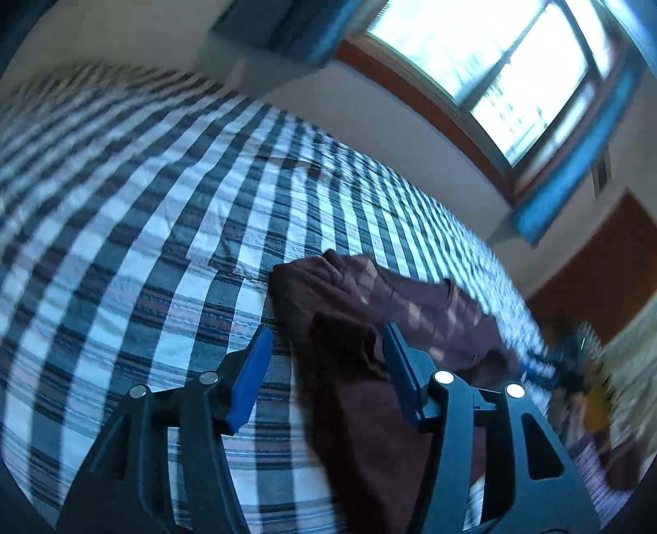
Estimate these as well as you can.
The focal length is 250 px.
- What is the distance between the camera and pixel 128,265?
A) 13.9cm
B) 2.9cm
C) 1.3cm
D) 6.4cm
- A) 13.9cm
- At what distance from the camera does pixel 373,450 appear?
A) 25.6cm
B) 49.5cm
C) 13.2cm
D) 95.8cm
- C) 13.2cm
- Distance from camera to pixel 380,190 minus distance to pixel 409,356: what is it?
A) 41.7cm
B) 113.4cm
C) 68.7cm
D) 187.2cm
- A) 41.7cm
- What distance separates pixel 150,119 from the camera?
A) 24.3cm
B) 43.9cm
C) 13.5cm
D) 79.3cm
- A) 24.3cm
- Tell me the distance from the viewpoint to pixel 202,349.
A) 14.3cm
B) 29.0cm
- A) 14.3cm
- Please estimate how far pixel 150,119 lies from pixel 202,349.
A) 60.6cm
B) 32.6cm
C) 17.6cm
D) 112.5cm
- B) 32.6cm
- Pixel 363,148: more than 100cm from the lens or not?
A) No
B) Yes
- A) No
